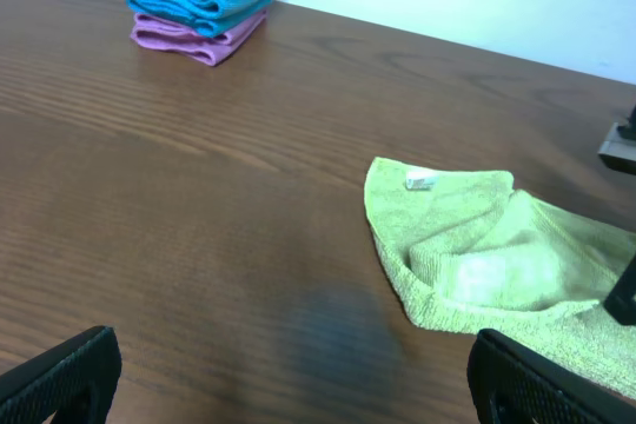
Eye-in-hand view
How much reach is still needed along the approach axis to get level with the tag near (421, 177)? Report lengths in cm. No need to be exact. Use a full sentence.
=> Projected onto the approach axis, the distance from the fingertips to the tag near (421, 177) comes to 24 centimeters.
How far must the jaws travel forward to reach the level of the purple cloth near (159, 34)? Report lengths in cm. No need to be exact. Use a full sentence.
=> In the pointing direction, the distance still to close between the jaws and the purple cloth near (159, 34) is 38 centimeters.
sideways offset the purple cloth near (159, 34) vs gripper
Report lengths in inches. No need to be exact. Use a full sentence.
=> Compared with the fingertips, the purple cloth near (159, 34) sits off to the side by 6 inches left.
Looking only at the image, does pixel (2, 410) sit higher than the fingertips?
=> No.
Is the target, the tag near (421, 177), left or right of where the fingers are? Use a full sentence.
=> Relative to the end effector, the tag near (421, 177) falls on the right.
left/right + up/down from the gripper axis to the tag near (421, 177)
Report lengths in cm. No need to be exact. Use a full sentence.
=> In the gripper frame, pointing the fingers straight at the tag near (421, 177) calls for a shift of 11 centimeters right and 5 centimeters down.
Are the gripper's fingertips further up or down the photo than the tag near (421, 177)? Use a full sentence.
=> In the photo, the gripper's fingertips appear further down.
